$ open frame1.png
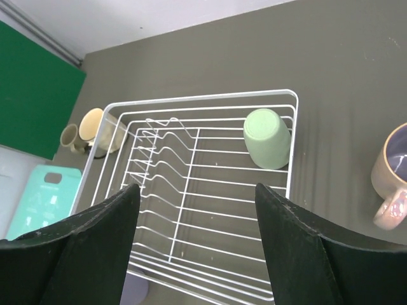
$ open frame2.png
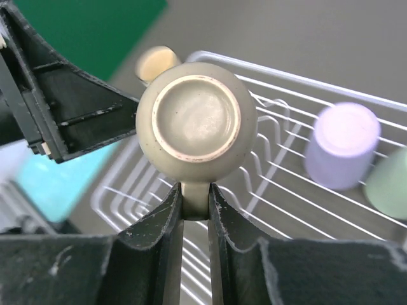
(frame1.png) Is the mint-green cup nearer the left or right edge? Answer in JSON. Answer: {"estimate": "right"}
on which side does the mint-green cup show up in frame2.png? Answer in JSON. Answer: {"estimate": "right"}
